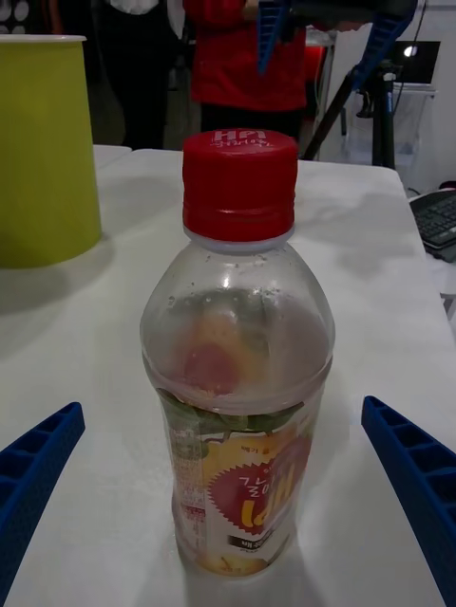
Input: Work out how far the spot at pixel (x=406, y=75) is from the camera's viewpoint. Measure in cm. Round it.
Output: About 208 centimetres from the camera.
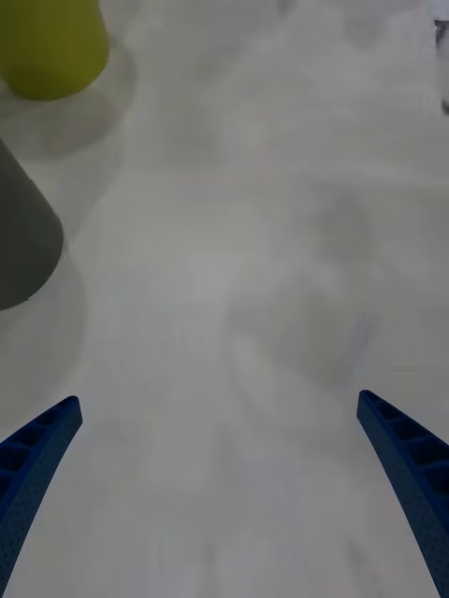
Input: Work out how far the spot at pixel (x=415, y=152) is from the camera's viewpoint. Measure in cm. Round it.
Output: About 41 centimetres from the camera.
